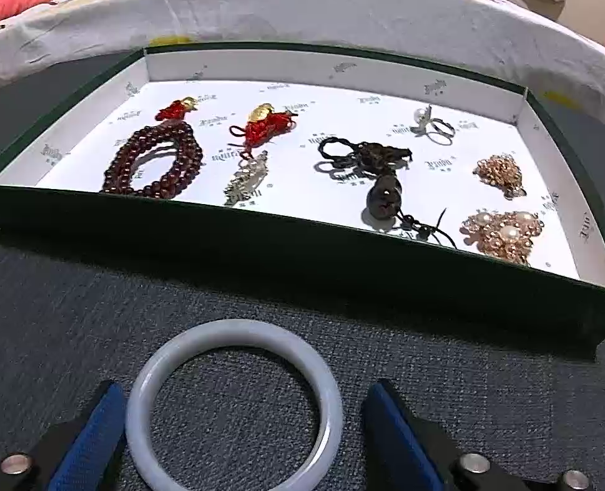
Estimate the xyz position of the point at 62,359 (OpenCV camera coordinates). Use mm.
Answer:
(-93, 43, 124)

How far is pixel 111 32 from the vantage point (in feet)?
1.641

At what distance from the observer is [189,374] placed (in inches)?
4.91

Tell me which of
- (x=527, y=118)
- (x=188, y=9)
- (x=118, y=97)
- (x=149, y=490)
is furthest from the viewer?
(x=188, y=9)

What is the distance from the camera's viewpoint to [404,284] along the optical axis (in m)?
0.136

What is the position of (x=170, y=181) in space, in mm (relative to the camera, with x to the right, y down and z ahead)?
(-68, -35, 192)

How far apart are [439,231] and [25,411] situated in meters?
0.194

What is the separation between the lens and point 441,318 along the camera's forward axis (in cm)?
14.5

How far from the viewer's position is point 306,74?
29.2 cm

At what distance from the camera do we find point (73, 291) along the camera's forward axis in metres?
0.148

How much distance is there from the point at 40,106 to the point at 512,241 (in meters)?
0.434

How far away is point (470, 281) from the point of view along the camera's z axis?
0.415 feet

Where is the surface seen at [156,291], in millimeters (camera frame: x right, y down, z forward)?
(-60, 19, 150)

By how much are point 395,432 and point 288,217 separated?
0.242 ft

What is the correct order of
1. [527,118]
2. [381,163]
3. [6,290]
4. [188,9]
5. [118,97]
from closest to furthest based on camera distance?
[6,290] < [381,163] < [527,118] < [118,97] < [188,9]

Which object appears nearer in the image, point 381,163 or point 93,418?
point 93,418

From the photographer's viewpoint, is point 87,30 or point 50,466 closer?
point 50,466

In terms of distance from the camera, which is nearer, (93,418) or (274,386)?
(93,418)

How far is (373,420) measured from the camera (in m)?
0.107

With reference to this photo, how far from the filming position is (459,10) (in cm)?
41.3

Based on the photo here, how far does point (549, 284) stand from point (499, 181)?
0.356 ft

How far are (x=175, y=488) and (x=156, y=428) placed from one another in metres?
0.025

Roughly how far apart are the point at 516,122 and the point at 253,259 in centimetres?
25.8
